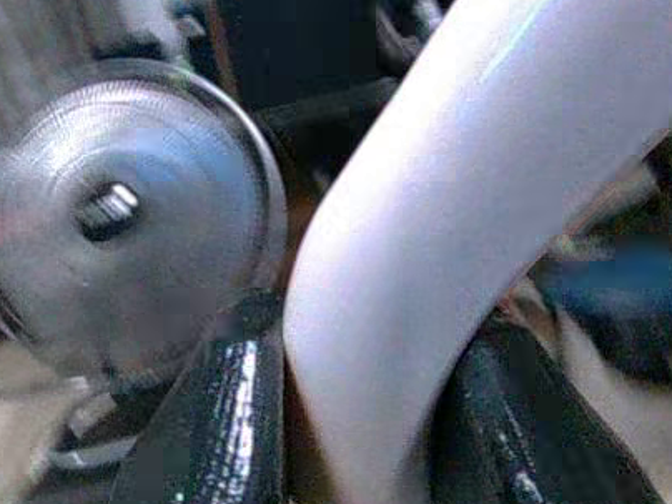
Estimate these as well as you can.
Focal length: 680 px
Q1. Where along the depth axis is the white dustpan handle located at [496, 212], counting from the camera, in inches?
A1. 2.7 inches

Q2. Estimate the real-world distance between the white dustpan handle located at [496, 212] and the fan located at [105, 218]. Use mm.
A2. 829 millimeters

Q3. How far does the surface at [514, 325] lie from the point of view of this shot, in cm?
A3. 7.6 centimeters

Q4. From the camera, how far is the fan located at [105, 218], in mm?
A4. 837 millimeters

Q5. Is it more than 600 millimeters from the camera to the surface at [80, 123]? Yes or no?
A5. yes

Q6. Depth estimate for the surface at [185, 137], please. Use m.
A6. 0.858 meters

